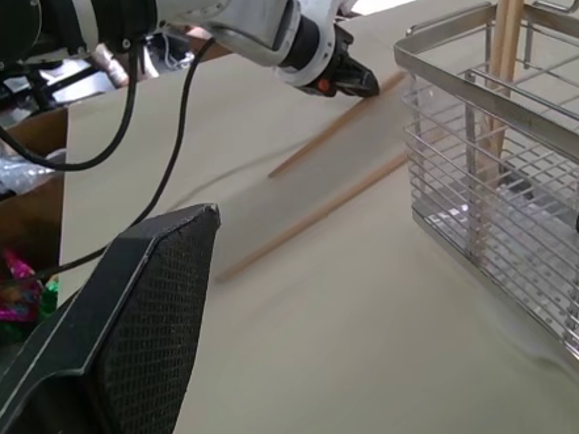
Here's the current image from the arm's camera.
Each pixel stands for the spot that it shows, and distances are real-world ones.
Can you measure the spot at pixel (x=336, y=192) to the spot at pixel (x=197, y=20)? 166 mm
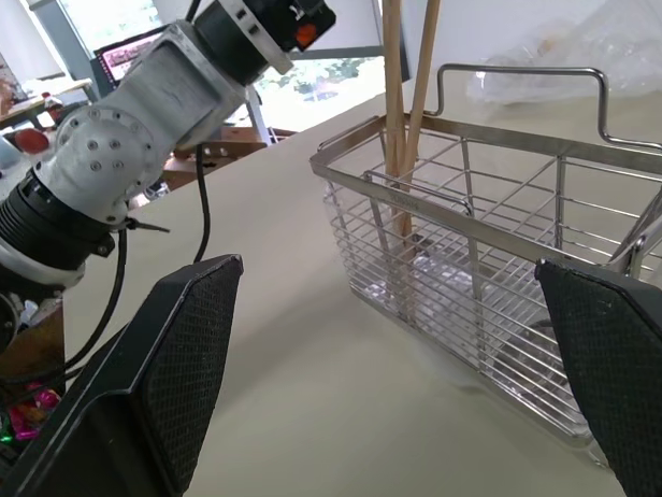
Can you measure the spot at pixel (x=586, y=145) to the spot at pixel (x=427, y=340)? 169 mm
